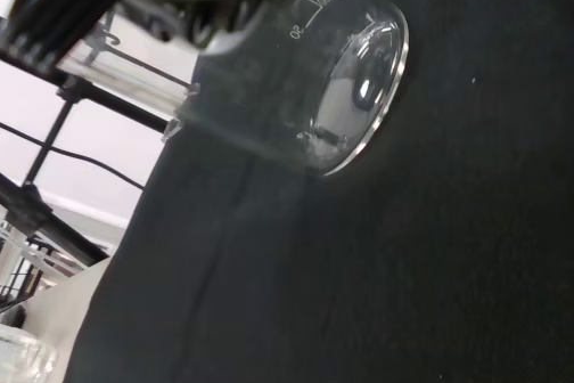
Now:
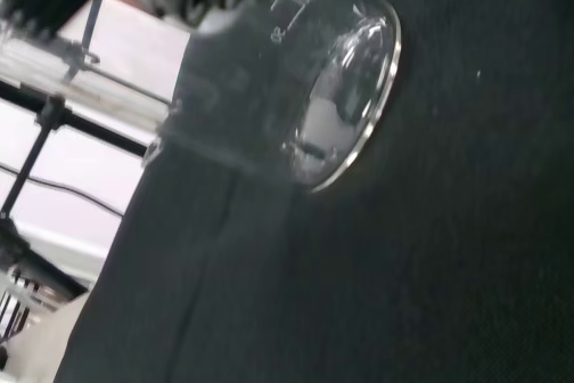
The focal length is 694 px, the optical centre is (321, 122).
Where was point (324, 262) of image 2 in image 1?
[333, 239]
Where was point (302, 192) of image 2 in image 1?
[315, 175]
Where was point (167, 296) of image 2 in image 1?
[187, 265]
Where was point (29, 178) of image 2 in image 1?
[52, 148]
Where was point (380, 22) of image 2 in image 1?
[390, 24]
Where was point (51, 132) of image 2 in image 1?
[74, 105]
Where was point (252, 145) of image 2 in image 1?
[271, 132]
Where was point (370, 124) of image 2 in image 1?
[378, 118]
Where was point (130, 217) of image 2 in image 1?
[150, 191]
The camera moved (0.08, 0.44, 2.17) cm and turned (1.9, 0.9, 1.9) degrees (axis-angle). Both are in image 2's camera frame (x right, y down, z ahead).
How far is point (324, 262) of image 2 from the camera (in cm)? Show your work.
Match in image 1: (333, 239)
Lens distortion: small
Without the rotation = (333, 239) rotated by (-1.9, -0.9, -1.9) degrees = (326, 262)
Disparity in x = 326 - 324 = 2 px, too small to triangulate
Depth: about 17.6 cm
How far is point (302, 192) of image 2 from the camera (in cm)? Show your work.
Match in image 1: (315, 175)
Lens distortion: small
Without the rotation = (315, 175) rotated by (-1.9, -0.9, -1.9) degrees = (306, 199)
Disparity in y = 199 - 192 = 7 px, too small to triangulate
Depth: about 20.6 cm
